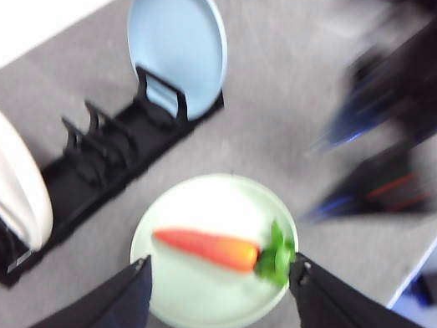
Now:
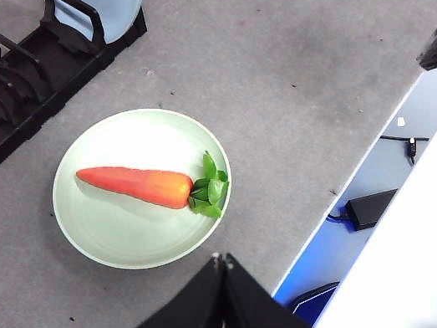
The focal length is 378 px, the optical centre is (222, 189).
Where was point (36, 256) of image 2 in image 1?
hidden
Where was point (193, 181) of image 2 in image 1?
[260, 248]
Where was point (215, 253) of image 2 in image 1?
[279, 324]
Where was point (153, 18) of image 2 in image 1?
[231, 96]
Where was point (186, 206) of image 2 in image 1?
[253, 272]
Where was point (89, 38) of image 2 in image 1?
[174, 114]
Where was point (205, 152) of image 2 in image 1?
[274, 221]
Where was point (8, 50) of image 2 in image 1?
[105, 123]
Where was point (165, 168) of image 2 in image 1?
[234, 233]
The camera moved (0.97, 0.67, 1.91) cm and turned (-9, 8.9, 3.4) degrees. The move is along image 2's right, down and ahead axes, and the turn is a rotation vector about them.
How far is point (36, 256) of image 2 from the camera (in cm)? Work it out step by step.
Same point in image 1: hidden, so can't triangulate
Depth by eye: about 43.3 cm
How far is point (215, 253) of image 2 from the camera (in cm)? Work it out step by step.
Same point in image 1: (279, 324)
Lens distortion: small
With the camera's turn undone = (279, 324) rotated by (9, -8.9, -3.4) degrees = (224, 257)
Parallax in x = 224 - 215 = 9 px, too small to triangulate
Depth by eye: about 41.9 cm
